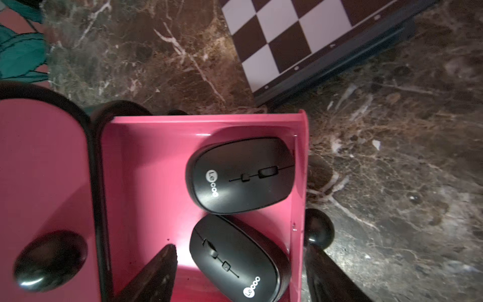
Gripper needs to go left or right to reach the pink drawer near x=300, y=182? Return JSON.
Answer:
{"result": "right"}
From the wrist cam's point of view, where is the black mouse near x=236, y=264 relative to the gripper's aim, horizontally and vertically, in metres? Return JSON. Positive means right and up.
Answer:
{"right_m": -0.003, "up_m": -0.053}
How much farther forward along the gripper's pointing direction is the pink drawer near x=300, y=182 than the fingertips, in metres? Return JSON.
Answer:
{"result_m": 0.043}
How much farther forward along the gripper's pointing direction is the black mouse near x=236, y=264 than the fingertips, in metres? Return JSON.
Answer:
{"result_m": 0.027}
